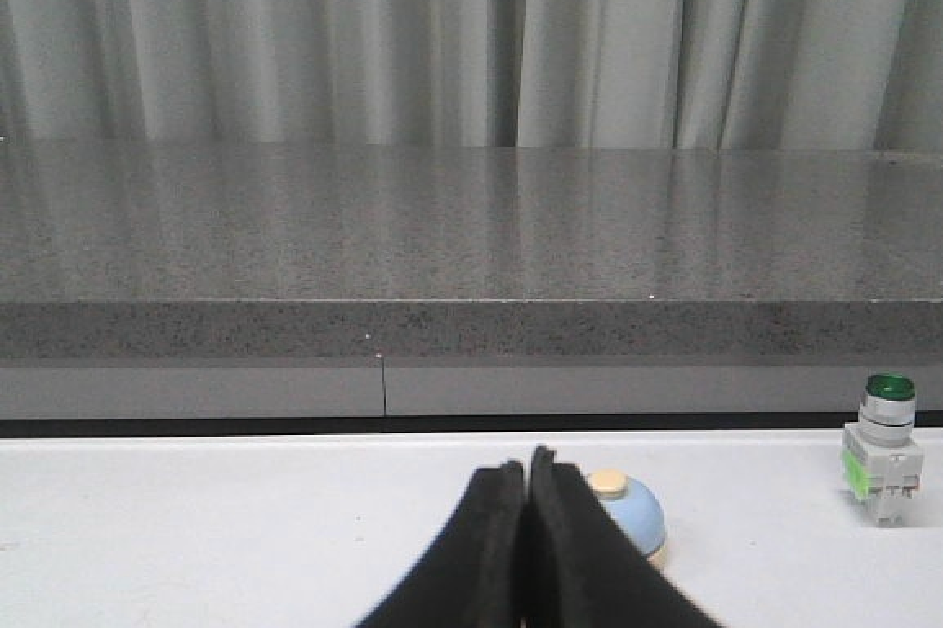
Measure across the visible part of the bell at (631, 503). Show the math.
Physical span ≈ 4.9 cm
Edge pixels: (603, 470), (665, 544)
Span in pixels = √((665 − 603)² + (544 − 470)²) = 97 px
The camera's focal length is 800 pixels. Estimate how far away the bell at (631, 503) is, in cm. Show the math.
Distance = focal length × physical span ÷ span in pixels = 800 × 4.9 ÷ 97 = 40.4 cm
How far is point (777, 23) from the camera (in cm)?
110.0
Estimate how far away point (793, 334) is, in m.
0.525
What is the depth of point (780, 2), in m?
1.084
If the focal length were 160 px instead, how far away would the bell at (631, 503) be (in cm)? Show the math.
Distance = focal length × physical span ÷ span in pixels = 160 × 4.9 ÷ 97 = 8.1 cm
